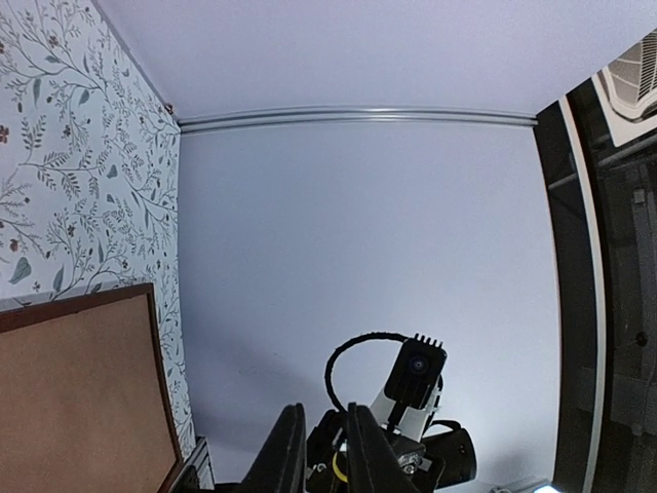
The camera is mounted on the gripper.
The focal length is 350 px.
farther from camera (the spot at pixel column 292, row 440 vs the spot at pixel column 533, row 253) ... The spot at pixel column 533, row 253.
farther from camera (the spot at pixel column 311, row 296 vs the spot at pixel column 447, row 467) ... The spot at pixel column 311, row 296.
farther from camera (the spot at pixel column 471, row 212 vs the spot at pixel column 94, row 239) ... The spot at pixel column 471, row 212.
the spot at pixel column 200, row 182 observed depth ... 76 centimetres.
the spot at pixel column 471, row 212 to the spot at pixel column 292, row 440 dist ... 82 centimetres.
